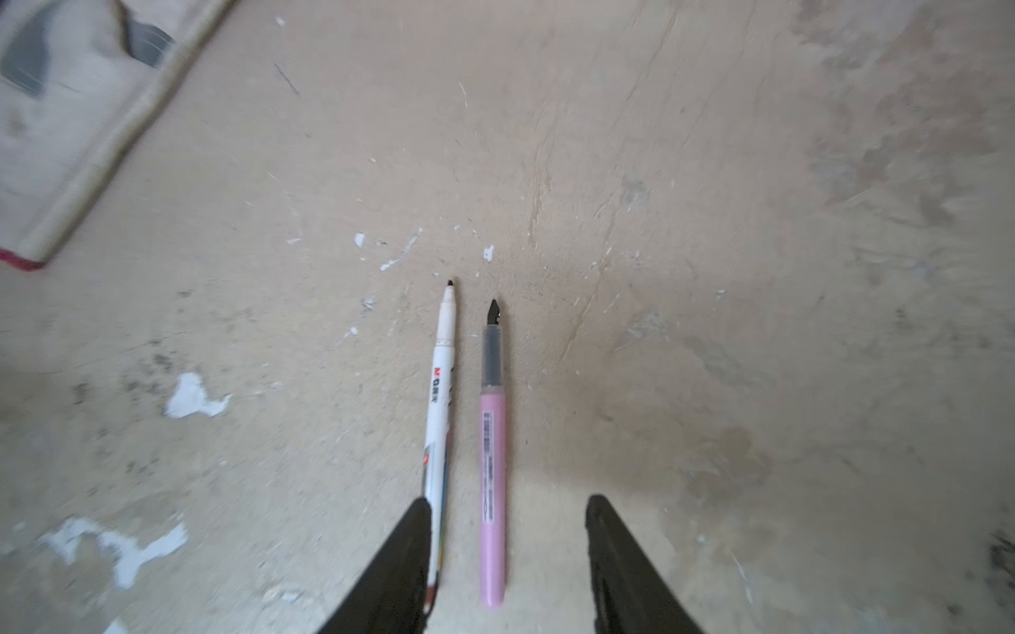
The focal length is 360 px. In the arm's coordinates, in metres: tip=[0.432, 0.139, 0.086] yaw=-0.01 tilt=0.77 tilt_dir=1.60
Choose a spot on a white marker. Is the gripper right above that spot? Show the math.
White marker: pixel (439, 407)
Going straight down, the gripper lands at: (512, 485)
Error right in the picture ≈ -0.033 m
Error up in the picture ≈ 0.031 m
Picture right, in the arm's axes = (cos(yaw), sin(yaw)) = (cos(-0.01), sin(-0.01)) = (1.000, -0.010)
Picture up, in the arm's axes = (-sin(yaw), cos(yaw)) = (0.010, 1.000)
Move = error right * picture right + error up * picture up = -0.033 * (1.000, -0.010) + 0.031 * (0.010, 1.000) = (-0.033, 0.031) m
Target = tip + move = (0.432, 0.139) + (-0.033, 0.031) = (0.399, 0.170) m
Distance to move = sqrt((-0.033)^2 + 0.031^2) = 0.045 m
Lined up (within 0.02 m)? 0.045 >= 0.02, so no
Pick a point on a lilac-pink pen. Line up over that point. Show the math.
Lilac-pink pen: pixel (491, 472)
Going straight down, the gripper lands at: (512, 485)
Error right in the picture ≈ -0.009 m
Error up in the picture ≈ 0.005 m
Picture right, in the arm's axes = (cos(yaw), sin(yaw)) = (cos(-0.01), sin(-0.01)) = (1.000, -0.010)
Picture up, in the arm's axes = (-sin(yaw), cos(yaw)) = (0.010, 1.000)
Move = error right * picture right + error up * picture up = -0.009 * (1.000, -0.010) + 0.005 * (0.010, 1.000) = (-0.009, 0.005) m
Target = tip + move = (0.432, 0.139) + (-0.009, 0.005) = (0.423, 0.144) m
Distance to move = sqrt((-0.009)^2 + 0.005^2) = 0.010 m
Already lined up (within 0.02 m)? 0.010 < 0.02, so yes
